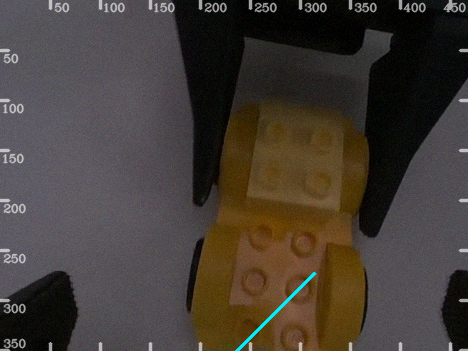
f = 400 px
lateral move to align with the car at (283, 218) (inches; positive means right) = +0.3
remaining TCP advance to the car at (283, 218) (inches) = 2.0
